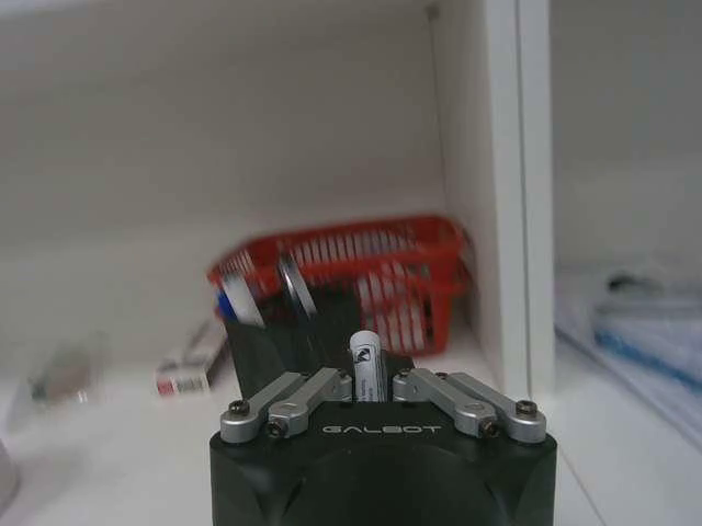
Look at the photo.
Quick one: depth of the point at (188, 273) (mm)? It's 583 millimeters away.
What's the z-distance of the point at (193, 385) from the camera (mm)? Approximately 421 millimeters.
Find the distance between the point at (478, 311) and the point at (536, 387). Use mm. Looks like 89 millimeters.
